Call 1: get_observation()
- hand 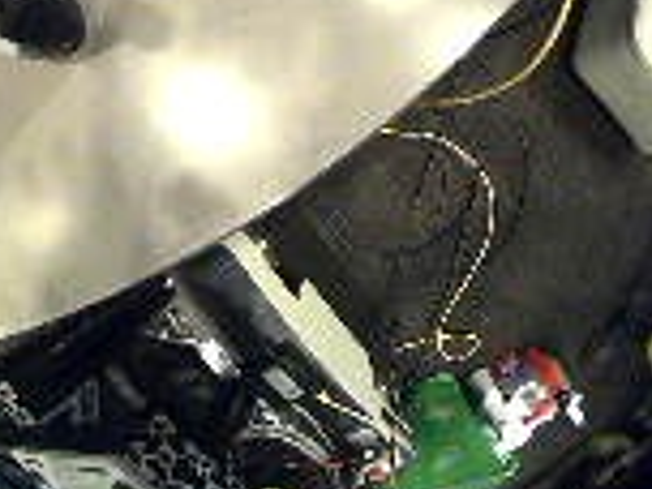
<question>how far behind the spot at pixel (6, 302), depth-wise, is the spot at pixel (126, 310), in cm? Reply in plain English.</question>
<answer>I'd say 23.9 cm.</answer>
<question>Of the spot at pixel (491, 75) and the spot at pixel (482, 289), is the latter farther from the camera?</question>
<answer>Yes.</answer>
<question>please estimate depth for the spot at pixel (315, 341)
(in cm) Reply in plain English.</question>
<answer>The camera is 64.5 cm from the spot at pixel (315, 341).</answer>
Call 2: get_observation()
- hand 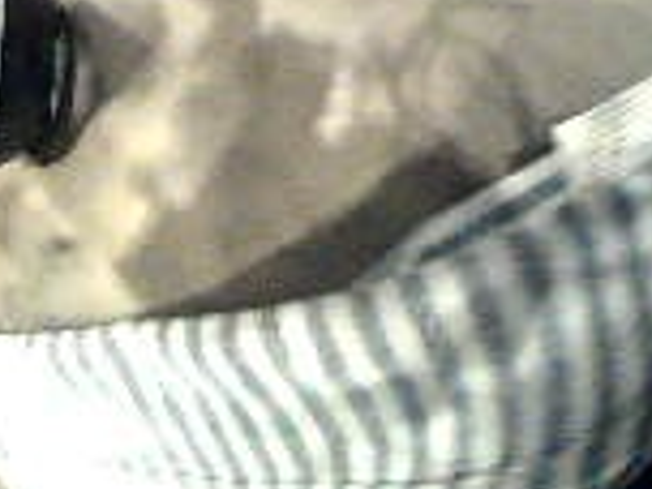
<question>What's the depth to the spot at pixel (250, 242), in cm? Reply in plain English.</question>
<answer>Its depth is about 10.2 cm.</answer>
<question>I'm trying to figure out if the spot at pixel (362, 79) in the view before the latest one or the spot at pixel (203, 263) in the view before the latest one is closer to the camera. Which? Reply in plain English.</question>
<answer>Closer: the spot at pixel (362, 79) in the view before the latest one</answer>
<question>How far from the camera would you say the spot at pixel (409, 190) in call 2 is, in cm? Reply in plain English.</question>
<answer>Maybe 10.1 cm.</answer>
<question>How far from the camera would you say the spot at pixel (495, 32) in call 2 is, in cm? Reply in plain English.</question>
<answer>It's about 9.7 cm away.</answer>
